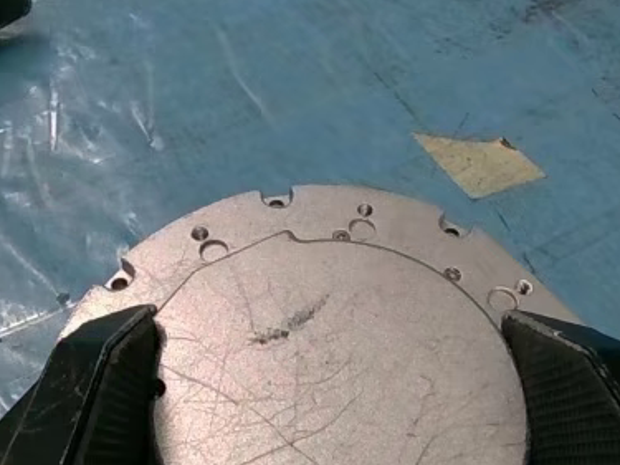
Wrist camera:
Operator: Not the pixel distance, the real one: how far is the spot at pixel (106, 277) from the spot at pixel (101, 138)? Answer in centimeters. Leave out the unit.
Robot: 4.6
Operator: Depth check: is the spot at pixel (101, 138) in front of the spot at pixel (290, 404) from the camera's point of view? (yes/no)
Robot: No
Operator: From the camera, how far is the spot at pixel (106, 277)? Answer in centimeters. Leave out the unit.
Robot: 15.4
